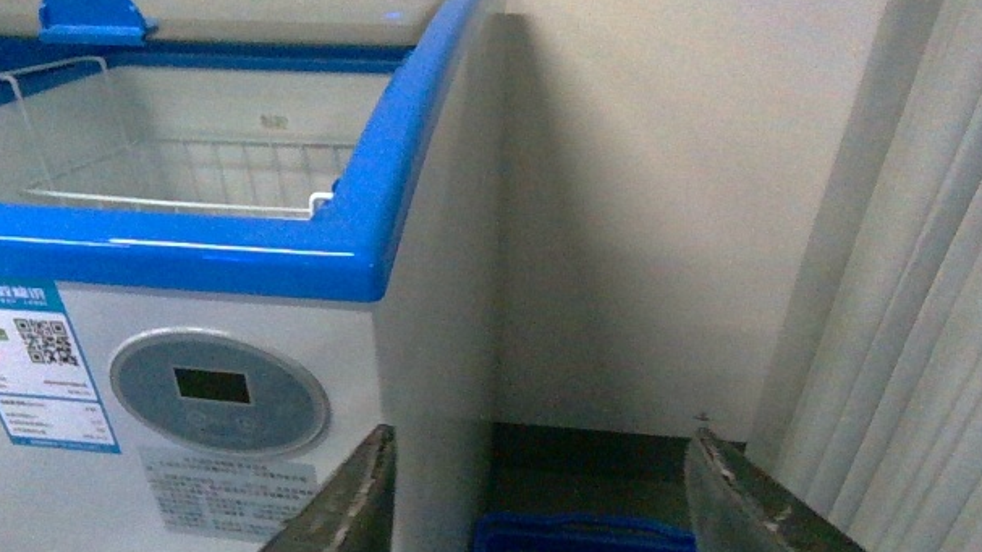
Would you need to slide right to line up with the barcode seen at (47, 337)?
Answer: No
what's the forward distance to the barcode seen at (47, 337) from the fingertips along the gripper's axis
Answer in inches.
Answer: About 7.2 in
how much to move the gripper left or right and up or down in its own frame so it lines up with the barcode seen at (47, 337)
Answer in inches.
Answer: 8.6 in left; 3.8 in down
